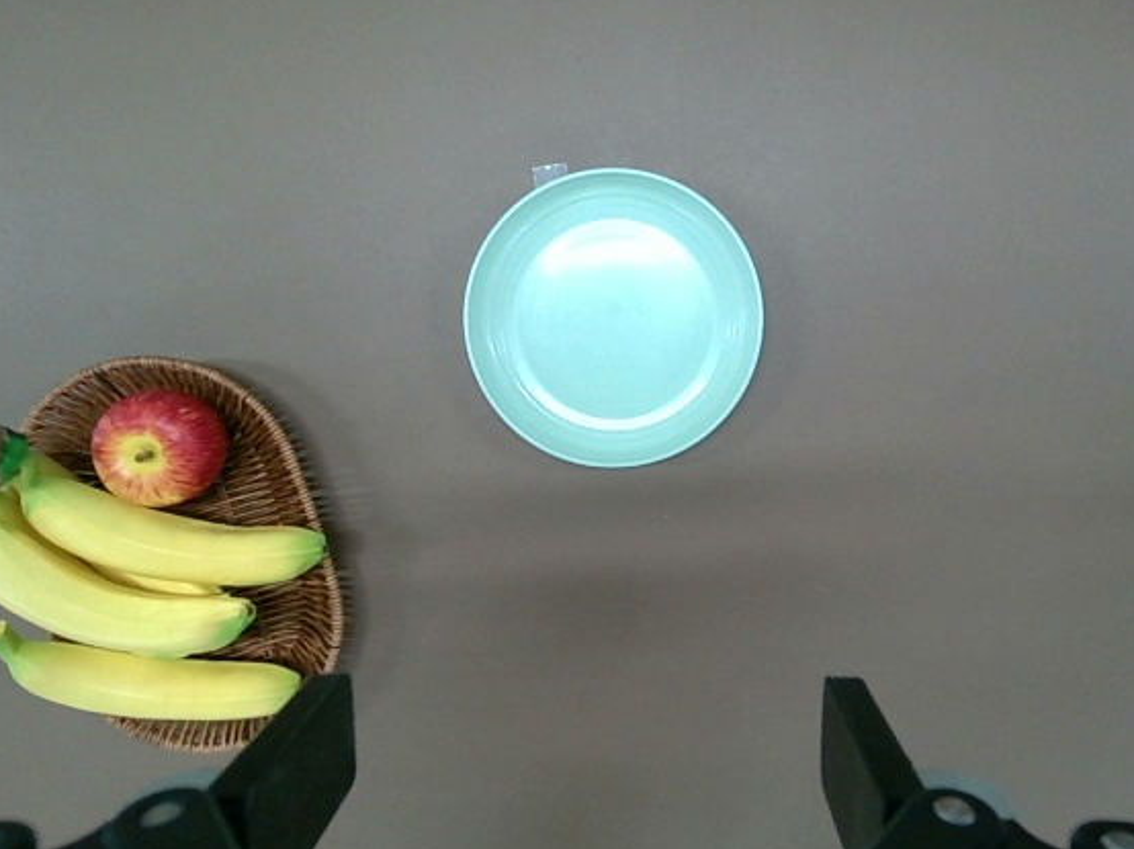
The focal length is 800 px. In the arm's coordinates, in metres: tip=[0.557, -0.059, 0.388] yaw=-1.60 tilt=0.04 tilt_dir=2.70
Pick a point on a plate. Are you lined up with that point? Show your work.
Plate: at (615, 293)
Going straight down, the gripper lands at: (636, 413)
Error right in the picture ≈ -0.012 m
Error up in the picture ≈ 0.082 m
Picture right, in the arm's axes = (cos(yaw), sin(yaw)) = (cos(-1.60), sin(-1.60)) = (-0.029, -1.000)
Picture up, in the arm's axes = (-sin(yaw), cos(yaw)) = (1.000, -0.029)
Move = error right × picture right + error up × picture up = -0.012 × (-0.029, -1.000) + 0.082 × (1.000, -0.029) = (0.082, 0.010) m
Target = tip + move = (0.557, -0.059) + (0.082, 0.010) = (0.639, -0.049) m
Length of the move = √(0.082² + 0.010²) = 0.083 m
Lined up (within 0.02 m)? 0.083 ≥ 0.02, so no
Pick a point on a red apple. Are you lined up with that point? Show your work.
Red apple: at (158, 447)
Going straight down, the gripper lands at: (636, 413)
Error right in the picture ≈ -0.301 m
Error up in the picture ≈ -0.008 m
Picture right, in the arm's axes = (cos(yaw), sin(yaw)) = (cos(-1.60), sin(-1.60)) = (-0.029, -1.000)
Picture up, in the arm's axes = (-sin(yaw), cos(yaw)) = (1.000, -0.029)
Move = error right × picture right + error up × picture up = -0.301 × (-0.029, -1.000) + (-0.008) × (1.000, -0.029) = (0.001, 0.301) m
Target = tip + move = (0.557, -0.059) + (0.001, 0.301) = (0.558, 0.242) m
Length of the move = √(0.001² + 0.301²) = 0.301 m
Lined up (within 0.02 m)? 0.301 ≥ 0.02, so no
